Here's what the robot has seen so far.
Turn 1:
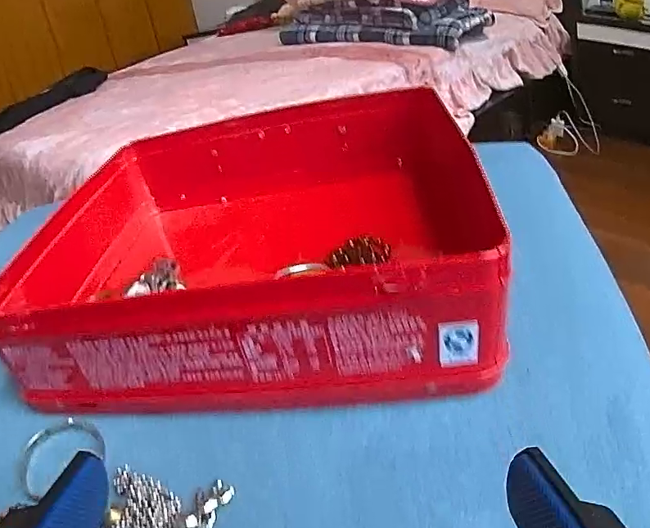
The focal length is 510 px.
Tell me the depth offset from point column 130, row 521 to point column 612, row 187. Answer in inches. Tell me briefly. My estimate is 47.8 in.
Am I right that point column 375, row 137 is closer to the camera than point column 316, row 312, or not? No
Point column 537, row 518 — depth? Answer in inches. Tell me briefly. Maybe 3.4 in.
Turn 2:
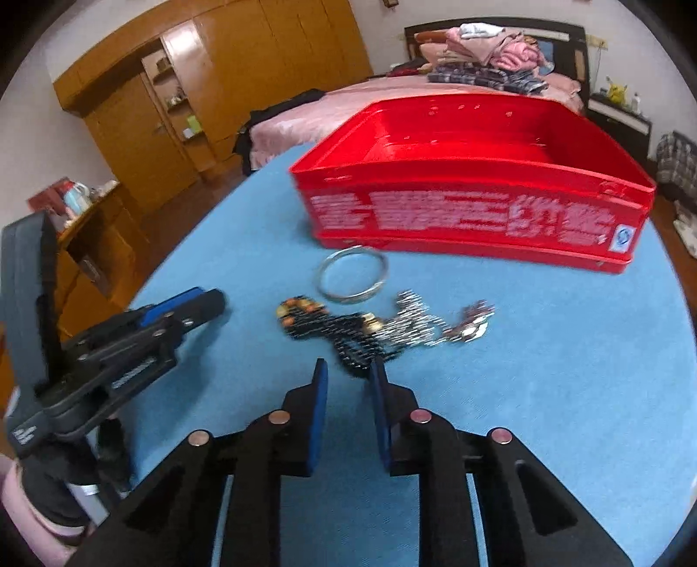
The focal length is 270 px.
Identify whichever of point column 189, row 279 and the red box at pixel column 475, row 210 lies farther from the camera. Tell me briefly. Looks like point column 189, row 279.
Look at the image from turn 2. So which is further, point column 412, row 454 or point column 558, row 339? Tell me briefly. I'd go with point column 558, row 339.
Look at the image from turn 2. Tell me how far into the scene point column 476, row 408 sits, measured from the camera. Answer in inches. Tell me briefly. Somewhere near 4.1 in.
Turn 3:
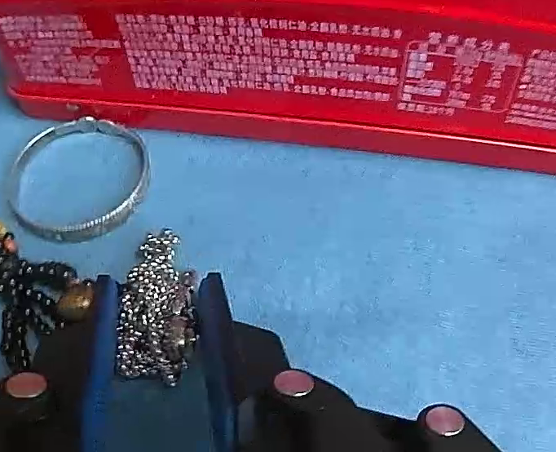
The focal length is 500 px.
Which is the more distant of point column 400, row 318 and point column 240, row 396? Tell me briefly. The more distant is point column 400, row 318.
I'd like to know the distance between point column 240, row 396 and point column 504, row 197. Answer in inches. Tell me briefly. That's roughly 4.4 in.
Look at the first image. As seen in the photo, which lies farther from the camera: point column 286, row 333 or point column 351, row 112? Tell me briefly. The more distant is point column 351, row 112.
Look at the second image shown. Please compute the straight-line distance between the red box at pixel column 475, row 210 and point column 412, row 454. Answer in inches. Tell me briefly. Around 5.0 in.
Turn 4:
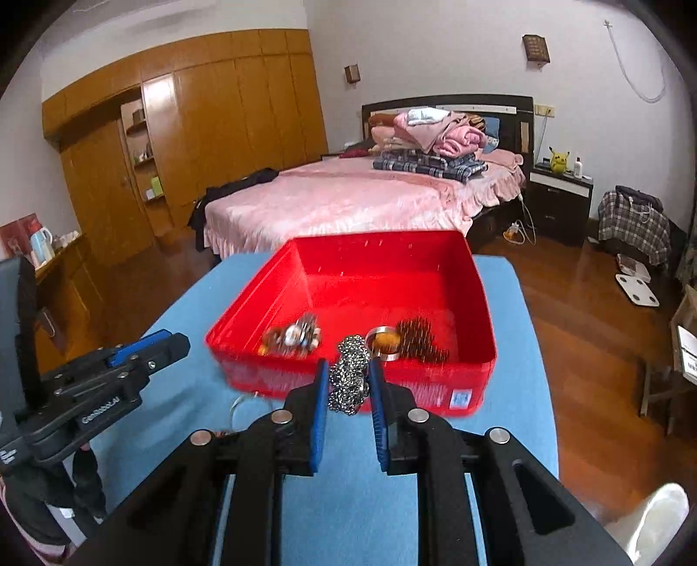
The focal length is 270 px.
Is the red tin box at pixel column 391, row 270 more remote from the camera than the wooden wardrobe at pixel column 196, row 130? No
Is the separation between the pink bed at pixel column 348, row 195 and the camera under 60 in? Yes
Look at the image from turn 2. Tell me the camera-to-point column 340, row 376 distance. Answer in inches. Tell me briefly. Its depth is about 5.3 in.
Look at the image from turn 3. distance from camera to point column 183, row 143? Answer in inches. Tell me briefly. The depth is 6.4 in.
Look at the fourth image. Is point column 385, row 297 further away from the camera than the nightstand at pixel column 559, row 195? No
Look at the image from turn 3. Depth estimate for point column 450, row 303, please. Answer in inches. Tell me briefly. Estimated at 5.2 in.
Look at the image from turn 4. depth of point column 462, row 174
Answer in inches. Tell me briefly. About 42.9 in from the camera.
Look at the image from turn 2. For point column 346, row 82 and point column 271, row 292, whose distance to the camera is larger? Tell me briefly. Point column 346, row 82.
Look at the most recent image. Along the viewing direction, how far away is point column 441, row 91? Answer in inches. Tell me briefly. 71.7 in.
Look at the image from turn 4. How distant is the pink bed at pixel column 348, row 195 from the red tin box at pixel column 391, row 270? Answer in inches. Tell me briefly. 27.8 in or so.
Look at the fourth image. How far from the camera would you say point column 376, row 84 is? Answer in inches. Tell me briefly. It's about 89.3 in away.
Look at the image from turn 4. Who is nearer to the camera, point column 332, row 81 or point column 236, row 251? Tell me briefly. Point column 236, row 251 is in front.
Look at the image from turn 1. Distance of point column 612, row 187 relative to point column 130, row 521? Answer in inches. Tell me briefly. Around 62.6 in, point to point.
